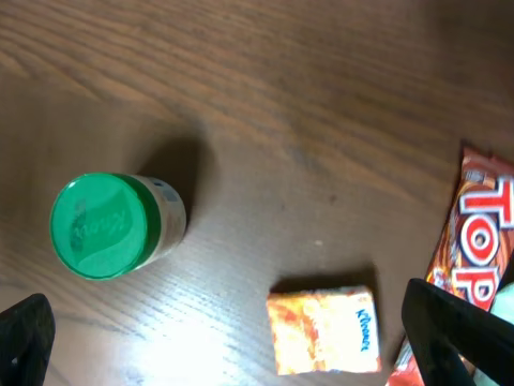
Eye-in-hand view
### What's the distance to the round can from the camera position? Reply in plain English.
I'd say 20.7 cm.

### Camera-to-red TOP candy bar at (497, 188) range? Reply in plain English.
I'd estimate 22.4 cm.

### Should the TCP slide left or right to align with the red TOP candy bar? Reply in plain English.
From what I can see, right.

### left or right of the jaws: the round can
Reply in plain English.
Left, no doubt.

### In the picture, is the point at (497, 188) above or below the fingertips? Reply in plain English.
In the picture, the point at (497, 188) is above the fingertips.

